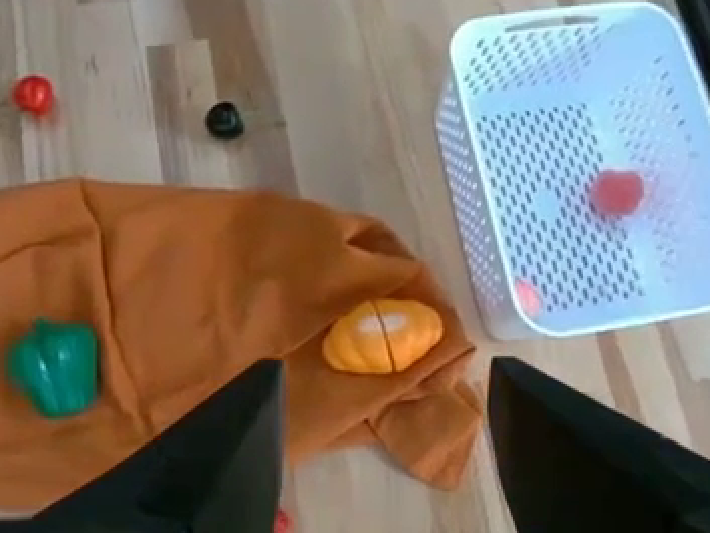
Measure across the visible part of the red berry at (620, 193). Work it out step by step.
True span ≈ 3.3 cm
Edges: (590, 193), (642, 193)
Apparent span = 642 − 590 = 52 px
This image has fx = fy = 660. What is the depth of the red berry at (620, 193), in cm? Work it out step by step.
Distance = focal length × true span / apparent span = 660 × 3.3 / 52 = 41.9 cm
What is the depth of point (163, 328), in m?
0.399
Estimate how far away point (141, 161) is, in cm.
43.6
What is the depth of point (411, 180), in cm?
45.0
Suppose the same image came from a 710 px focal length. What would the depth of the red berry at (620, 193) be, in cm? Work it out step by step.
Distance = focal length × true span / apparent span = 710 × 3.3 / 52 = 45.1 cm
